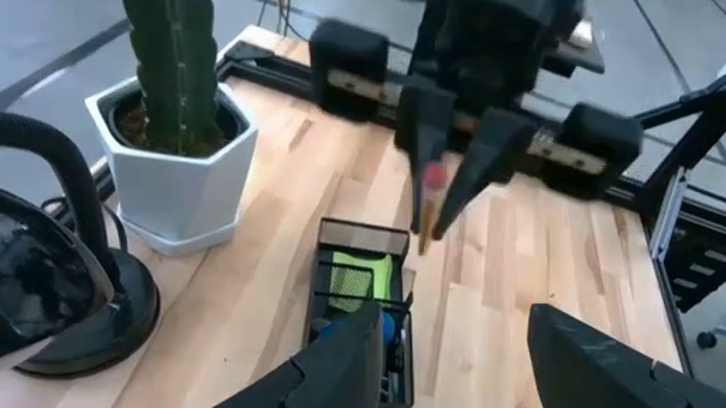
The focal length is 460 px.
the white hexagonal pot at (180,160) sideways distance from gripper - 21.3 cm to the left
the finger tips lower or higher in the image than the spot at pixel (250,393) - higher
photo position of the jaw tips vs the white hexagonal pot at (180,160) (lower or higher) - lower
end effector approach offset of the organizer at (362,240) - 41.0 cm
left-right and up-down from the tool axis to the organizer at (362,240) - 7.5 cm to the left, 12.6 cm down
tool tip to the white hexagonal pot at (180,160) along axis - 29.3 cm
